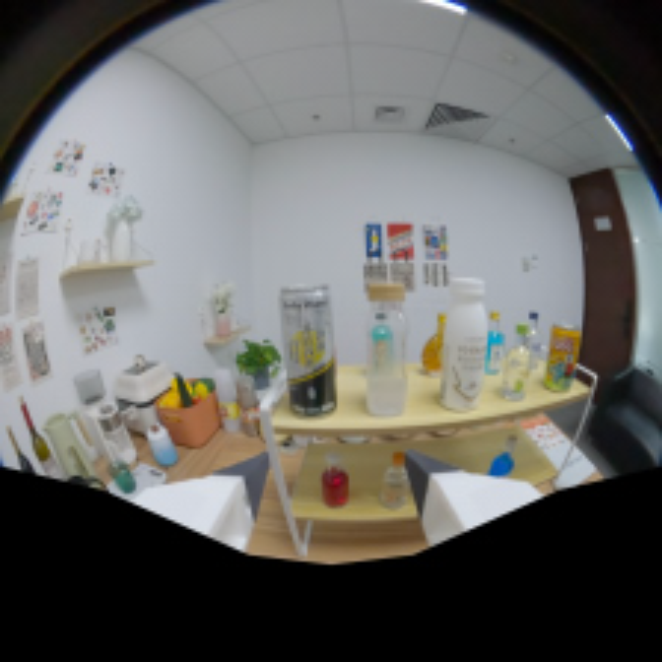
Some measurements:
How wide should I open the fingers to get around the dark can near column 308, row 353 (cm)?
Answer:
Roughly 4.9 centimeters
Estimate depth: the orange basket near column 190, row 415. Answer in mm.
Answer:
Roughly 643 millimeters
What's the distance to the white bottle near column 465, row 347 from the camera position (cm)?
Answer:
Roughly 24.7 centimeters
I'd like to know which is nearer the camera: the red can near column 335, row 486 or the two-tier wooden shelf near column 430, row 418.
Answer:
The two-tier wooden shelf
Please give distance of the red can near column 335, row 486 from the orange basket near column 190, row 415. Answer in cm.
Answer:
Roughly 53.3 centimeters
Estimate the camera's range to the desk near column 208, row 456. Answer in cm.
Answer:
Roughly 64.7 centimeters
